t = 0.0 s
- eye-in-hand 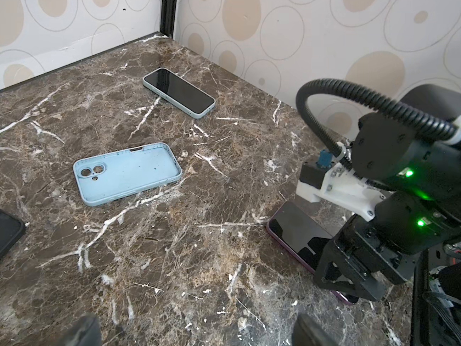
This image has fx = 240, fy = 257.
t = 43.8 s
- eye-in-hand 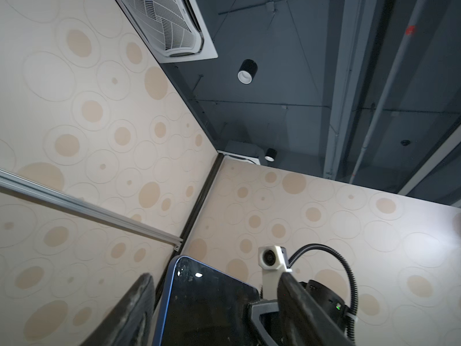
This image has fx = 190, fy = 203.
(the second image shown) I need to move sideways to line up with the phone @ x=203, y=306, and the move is 0.3in to the left.
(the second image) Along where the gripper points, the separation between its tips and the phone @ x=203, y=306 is 1.3in.
